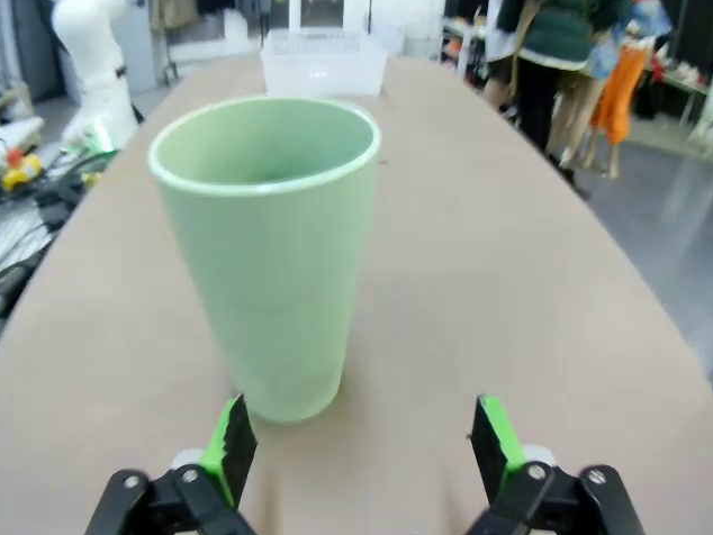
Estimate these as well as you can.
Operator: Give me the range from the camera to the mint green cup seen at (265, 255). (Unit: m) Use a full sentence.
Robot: The estimated depth of the mint green cup seen at (265, 255) from the camera is 0.136 m.
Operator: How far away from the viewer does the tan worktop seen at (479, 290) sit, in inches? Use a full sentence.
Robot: From the lens, the tan worktop seen at (479, 290) is about 12.6 in away.
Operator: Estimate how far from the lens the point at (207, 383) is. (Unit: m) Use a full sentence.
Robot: Seen from the camera, the point at (207, 383) lies at a depth of 0.244 m.
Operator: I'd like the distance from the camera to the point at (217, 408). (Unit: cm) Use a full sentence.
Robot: Relative to the camera, the point at (217, 408) sits at a depth of 23.1 cm.
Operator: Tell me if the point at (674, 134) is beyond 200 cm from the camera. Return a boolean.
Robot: true
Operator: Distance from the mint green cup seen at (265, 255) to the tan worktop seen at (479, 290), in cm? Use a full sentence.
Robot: Taking depth into account, the tan worktop seen at (479, 290) and the mint green cup seen at (265, 255) are 22.6 cm apart.
